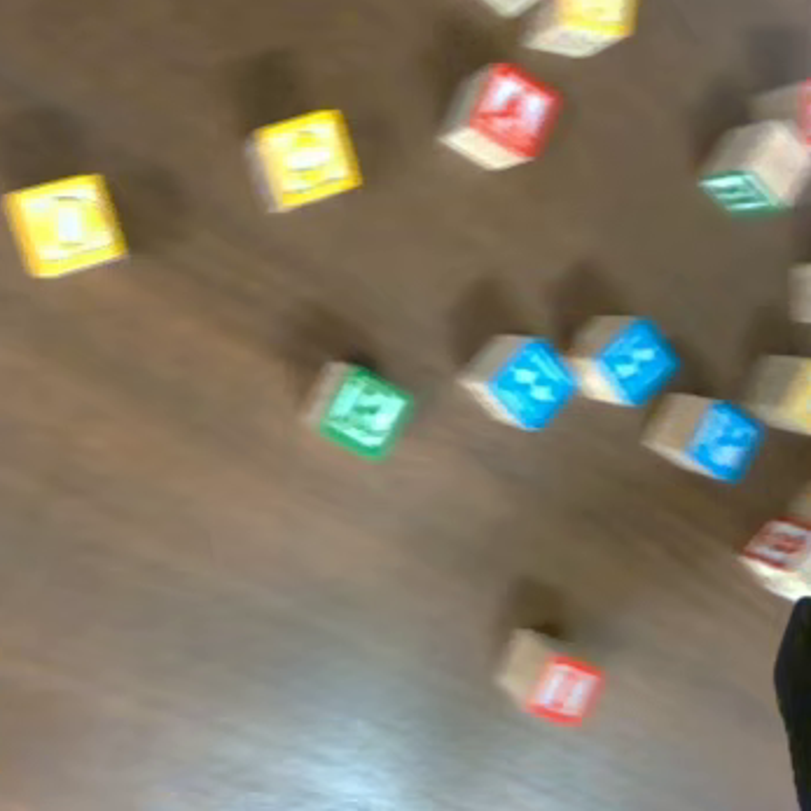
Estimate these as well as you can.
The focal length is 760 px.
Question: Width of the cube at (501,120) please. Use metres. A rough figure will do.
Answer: 0.04 metres

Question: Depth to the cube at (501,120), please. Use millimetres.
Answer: 310 millimetres

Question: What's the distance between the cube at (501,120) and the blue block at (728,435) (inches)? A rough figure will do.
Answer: 7 inches

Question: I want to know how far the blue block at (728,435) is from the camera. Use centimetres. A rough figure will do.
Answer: 36 centimetres

